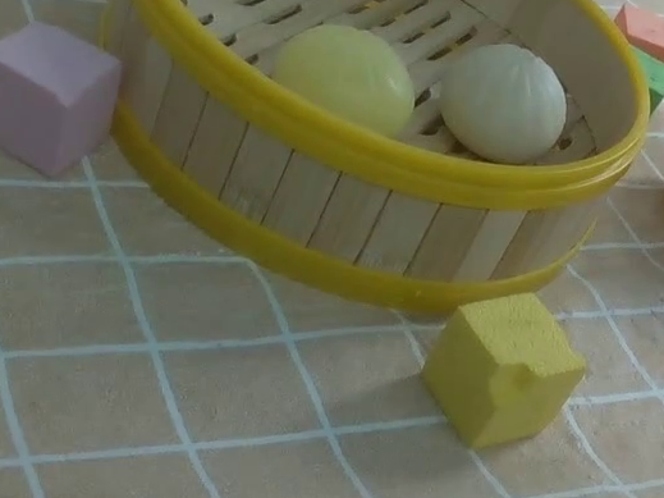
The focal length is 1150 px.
* **the yellow bun at pixel (342, 78) to point (204, 265) straight line:** 0.084 m
* **d(the off-white bun at pixel (504, 101), point (169, 9)):** 0.133 m
* **3D dist point (198, 78) to point (552, 409):** 0.161 m
